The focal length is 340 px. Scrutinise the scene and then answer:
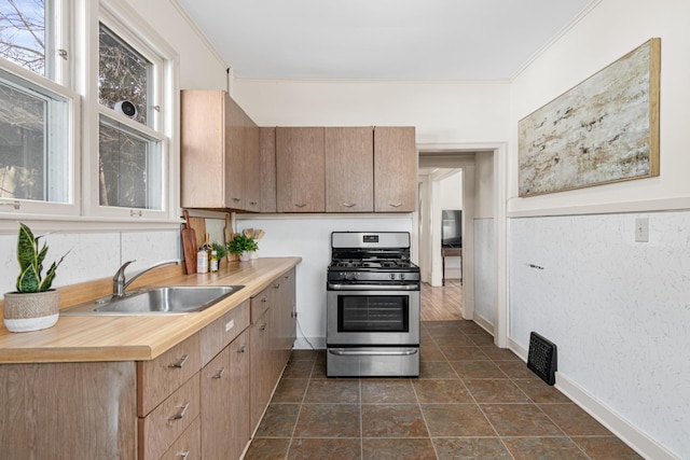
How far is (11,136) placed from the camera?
119 cm

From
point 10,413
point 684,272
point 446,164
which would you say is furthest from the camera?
point 446,164

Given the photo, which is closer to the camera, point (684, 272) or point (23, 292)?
point (23, 292)

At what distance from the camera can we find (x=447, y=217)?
7.34 metres

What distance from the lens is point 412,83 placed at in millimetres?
3297

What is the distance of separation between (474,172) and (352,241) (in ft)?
6.50

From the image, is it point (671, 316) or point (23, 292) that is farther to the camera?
point (671, 316)

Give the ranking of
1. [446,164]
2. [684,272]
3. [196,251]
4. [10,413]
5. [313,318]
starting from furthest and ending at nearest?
[446,164] → [313,318] → [196,251] → [684,272] → [10,413]

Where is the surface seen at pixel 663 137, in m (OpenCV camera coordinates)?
(1.59, -0.46, 1.67)

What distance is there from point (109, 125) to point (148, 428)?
56.5 inches

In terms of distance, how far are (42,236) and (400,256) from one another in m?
2.61

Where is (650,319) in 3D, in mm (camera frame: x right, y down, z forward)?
(1570, 460, 1721)

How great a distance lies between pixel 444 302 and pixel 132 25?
4.94m

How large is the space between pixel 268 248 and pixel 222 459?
2060 mm

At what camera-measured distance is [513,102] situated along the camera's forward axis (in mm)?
3244

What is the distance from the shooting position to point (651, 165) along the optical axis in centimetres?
172

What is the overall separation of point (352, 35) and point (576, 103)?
1.68 metres

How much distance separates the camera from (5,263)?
1152 millimetres

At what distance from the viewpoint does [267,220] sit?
3.31m

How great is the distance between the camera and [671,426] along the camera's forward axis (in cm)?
162

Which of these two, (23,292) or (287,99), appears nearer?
(23,292)

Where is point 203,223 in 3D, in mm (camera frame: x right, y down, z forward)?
(-1099, -50, 2598)

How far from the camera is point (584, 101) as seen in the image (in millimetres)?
2229
